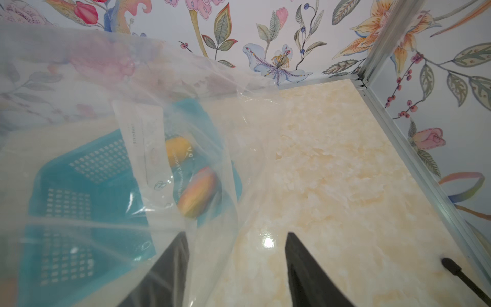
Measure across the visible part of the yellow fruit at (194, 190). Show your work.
Actual size ≈ 5.2 cm
Edges: (187, 186), (209, 199)
Size in pixels = √((209 − 187)² + (199 − 186)²) = 26 px
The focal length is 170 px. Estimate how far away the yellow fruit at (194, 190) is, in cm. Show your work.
Distance from the camera = focal length × actual size ÷ size in pixels = 170 × 5.2 ÷ 26 = 34.0 cm
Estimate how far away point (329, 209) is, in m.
0.357
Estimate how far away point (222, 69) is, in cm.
49.7
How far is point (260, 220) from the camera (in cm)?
35.8
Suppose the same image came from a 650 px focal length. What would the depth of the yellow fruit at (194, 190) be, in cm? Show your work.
Distance from the camera = focal length × actual size ÷ size in pixels = 650 × 5.2 ÷ 26 = 130.0 cm
